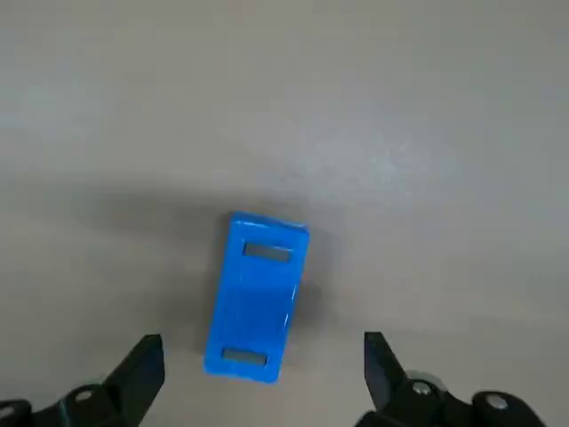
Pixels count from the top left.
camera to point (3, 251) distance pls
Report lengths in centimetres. 25.2 centimetres
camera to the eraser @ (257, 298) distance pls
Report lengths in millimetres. 224 millimetres
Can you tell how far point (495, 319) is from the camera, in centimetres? 25.8 centimetres
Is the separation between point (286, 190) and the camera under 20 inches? yes
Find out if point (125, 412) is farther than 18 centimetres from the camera no
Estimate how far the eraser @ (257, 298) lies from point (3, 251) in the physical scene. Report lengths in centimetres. 19.4 centimetres
